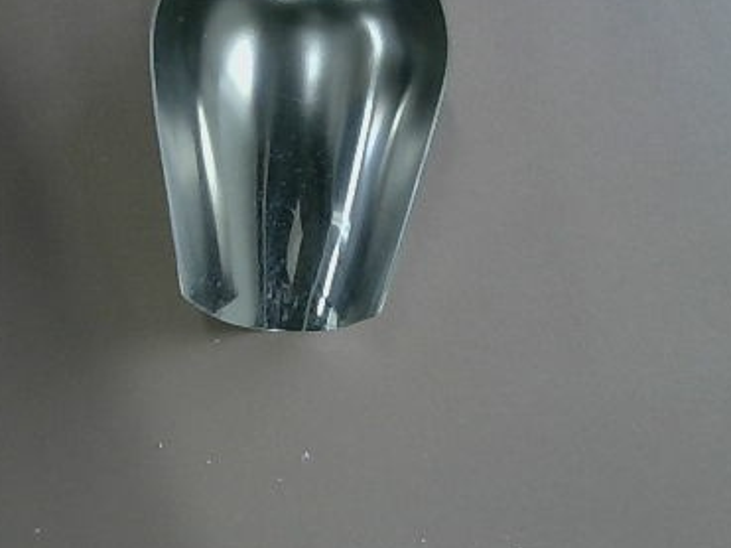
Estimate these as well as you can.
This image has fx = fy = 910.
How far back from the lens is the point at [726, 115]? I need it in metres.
0.346 metres

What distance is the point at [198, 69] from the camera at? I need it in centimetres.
29.5 centimetres

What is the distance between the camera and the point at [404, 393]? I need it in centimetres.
34.2 centimetres

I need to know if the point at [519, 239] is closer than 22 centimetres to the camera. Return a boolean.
false

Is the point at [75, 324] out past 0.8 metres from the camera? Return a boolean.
false

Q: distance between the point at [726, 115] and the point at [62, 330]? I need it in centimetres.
25.9 centimetres

